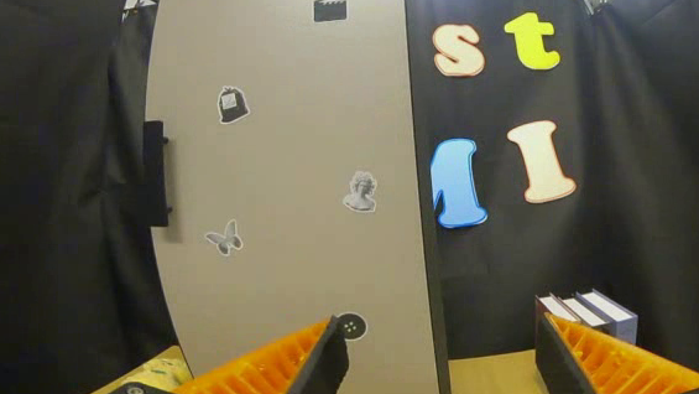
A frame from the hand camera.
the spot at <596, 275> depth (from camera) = 1.023 metres
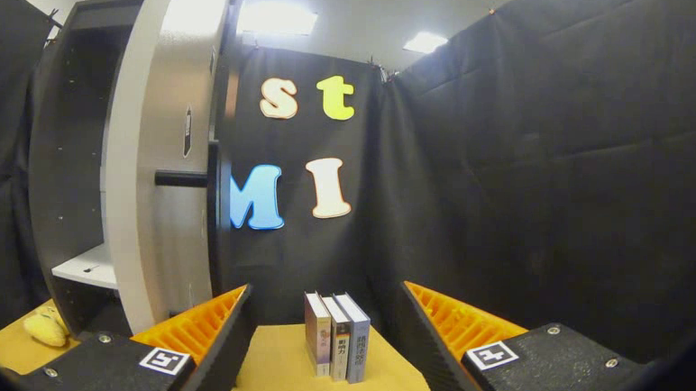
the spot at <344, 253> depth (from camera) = 1.214 metres
